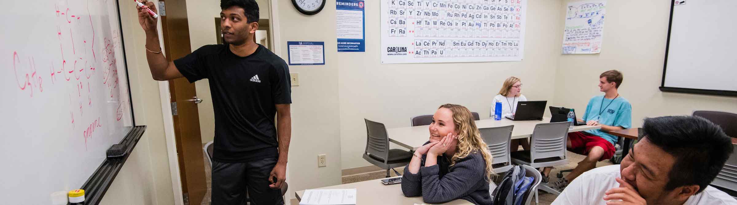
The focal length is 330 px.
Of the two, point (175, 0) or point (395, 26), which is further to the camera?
point (395, 26)

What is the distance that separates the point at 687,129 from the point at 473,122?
2.85ft

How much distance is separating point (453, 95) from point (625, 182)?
11.1ft

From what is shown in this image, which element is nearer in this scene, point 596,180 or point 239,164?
point 596,180

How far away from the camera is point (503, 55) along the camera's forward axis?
4621 mm

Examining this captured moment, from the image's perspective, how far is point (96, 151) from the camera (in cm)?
107

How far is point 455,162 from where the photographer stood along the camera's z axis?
163cm

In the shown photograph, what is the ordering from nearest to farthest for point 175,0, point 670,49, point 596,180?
point 596,180 < point 175,0 < point 670,49

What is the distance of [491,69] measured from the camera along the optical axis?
4.60 meters

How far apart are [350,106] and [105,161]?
2830 mm

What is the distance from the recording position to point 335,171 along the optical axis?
3.23 meters

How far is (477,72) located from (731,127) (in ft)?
7.96

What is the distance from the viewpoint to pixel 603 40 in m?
4.48

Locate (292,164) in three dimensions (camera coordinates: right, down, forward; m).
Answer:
(-0.70, 0.57, 3.03)

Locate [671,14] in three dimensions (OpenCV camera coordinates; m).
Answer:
(3.43, -1.00, 3.74)

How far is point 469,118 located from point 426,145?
270 mm

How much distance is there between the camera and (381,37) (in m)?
3.85

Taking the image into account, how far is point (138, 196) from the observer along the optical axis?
164cm

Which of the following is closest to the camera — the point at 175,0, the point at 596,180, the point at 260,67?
the point at 596,180

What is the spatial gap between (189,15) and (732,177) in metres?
5.34

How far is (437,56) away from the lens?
4.22 m

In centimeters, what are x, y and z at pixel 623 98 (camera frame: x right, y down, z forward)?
(258, -4, 334)

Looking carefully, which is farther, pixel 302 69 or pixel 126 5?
pixel 302 69
